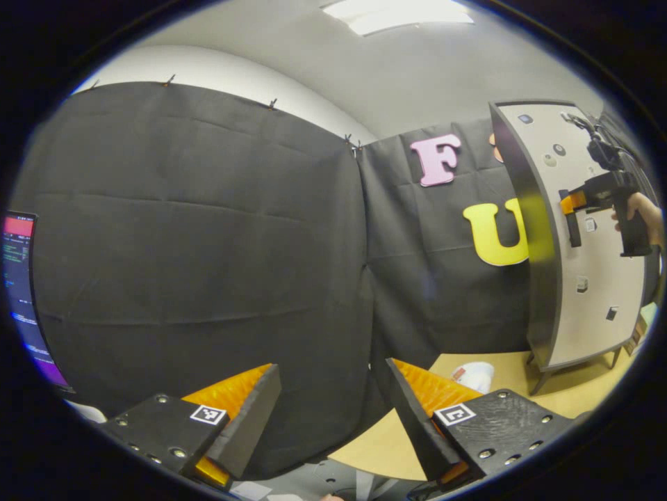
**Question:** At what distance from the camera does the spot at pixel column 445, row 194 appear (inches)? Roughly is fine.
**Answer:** 43

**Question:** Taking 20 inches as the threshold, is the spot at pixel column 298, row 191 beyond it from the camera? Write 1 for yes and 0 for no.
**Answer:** 1

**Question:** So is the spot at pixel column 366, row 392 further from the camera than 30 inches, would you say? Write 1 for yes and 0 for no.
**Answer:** 1

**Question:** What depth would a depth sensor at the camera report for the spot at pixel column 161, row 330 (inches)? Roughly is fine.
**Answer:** 19

